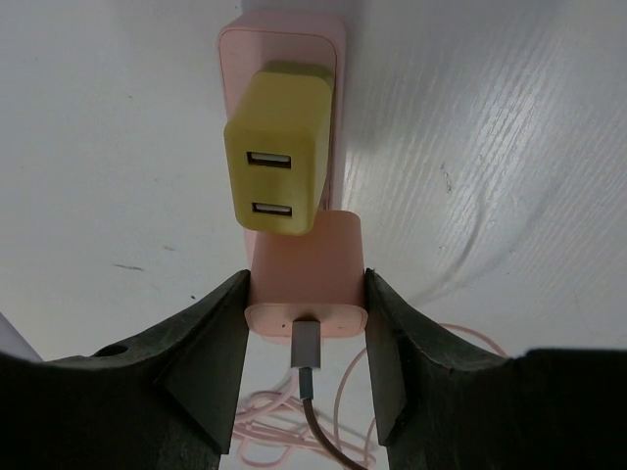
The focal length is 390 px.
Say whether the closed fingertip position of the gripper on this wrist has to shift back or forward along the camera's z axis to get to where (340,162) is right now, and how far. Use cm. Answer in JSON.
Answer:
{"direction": "forward", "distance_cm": 3.5}

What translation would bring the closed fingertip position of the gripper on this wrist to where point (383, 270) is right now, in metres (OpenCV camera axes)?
(0.043, 0.004, 0.084)

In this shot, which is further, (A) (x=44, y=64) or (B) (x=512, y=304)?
(B) (x=512, y=304)

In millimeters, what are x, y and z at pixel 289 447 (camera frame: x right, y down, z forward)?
(-41, 277, 492)

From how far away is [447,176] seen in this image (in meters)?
0.182

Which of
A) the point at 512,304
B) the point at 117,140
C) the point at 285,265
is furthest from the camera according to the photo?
the point at 512,304

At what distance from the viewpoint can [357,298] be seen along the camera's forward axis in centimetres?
12.7

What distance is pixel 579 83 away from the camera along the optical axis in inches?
5.66

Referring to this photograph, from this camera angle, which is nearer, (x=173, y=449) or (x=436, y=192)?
(x=173, y=449)

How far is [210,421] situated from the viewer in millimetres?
93

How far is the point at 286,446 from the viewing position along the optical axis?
492mm

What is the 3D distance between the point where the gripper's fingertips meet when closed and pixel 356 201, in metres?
0.067

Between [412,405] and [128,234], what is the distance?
0.236 metres

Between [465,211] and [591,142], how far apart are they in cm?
5.9

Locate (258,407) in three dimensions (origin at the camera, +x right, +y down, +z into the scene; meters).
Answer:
(-0.069, 0.190, 0.415)

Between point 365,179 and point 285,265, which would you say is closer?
point 285,265

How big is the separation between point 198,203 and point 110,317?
0.186 metres

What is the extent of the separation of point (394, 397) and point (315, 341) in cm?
4.7

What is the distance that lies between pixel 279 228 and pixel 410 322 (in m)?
0.053

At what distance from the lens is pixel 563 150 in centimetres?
16.3

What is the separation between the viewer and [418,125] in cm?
16.7

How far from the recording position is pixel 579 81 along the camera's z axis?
143 mm

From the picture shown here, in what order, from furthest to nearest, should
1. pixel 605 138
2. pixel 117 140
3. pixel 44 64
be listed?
pixel 117 140, pixel 44 64, pixel 605 138

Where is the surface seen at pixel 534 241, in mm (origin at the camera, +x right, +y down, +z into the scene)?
(111, 4, 199)

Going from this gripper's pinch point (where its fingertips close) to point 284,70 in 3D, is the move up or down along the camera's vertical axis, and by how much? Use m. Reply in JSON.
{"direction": "up", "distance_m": 0.074}

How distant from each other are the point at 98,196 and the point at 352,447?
38.1cm

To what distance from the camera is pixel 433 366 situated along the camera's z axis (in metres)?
0.062
